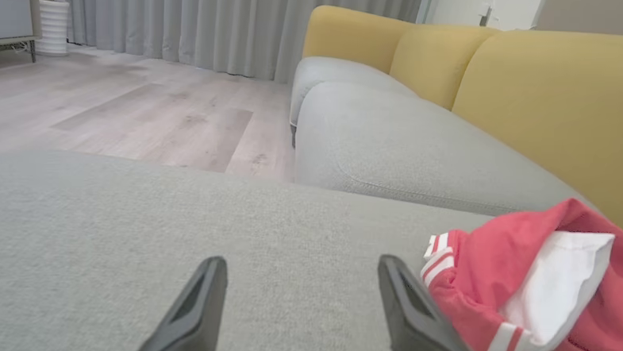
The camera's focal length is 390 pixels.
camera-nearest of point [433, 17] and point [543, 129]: point [543, 129]
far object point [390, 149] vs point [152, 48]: point [152, 48]
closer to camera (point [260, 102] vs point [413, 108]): point [413, 108]
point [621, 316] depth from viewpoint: 0.23 meters
